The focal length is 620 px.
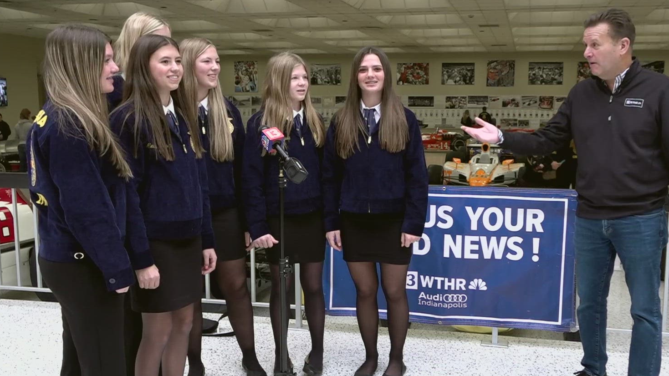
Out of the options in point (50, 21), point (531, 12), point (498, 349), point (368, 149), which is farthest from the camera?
point (50, 21)

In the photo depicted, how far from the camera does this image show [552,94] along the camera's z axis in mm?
29076

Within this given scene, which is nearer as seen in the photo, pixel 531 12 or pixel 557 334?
pixel 557 334

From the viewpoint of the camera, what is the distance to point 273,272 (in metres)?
3.36

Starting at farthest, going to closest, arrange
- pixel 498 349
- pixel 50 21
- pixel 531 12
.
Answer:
pixel 50 21, pixel 531 12, pixel 498 349

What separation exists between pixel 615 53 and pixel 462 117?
28.2m

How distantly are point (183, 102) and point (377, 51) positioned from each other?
104 cm

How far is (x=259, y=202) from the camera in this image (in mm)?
3131

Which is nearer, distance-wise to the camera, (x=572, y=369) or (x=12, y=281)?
(x=572, y=369)

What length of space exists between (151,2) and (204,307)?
1322 cm

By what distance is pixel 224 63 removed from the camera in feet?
111

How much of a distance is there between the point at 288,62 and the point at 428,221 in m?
1.39

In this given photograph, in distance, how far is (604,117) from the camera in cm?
278

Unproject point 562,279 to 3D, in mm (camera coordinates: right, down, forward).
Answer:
(1379, 556, 3676)

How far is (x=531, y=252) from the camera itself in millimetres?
3700

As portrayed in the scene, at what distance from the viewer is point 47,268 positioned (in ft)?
6.95

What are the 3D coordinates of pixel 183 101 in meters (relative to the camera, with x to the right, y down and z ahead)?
(-0.62, -0.36, 2.63)

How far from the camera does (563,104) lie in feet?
10.4

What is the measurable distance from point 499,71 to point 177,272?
2925 centimetres

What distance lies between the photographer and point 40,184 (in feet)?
6.81

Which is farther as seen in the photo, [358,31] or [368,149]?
[358,31]

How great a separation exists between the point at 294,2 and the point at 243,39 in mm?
10353

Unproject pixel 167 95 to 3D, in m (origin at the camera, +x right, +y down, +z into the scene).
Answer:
(-0.66, -0.37, 2.53)
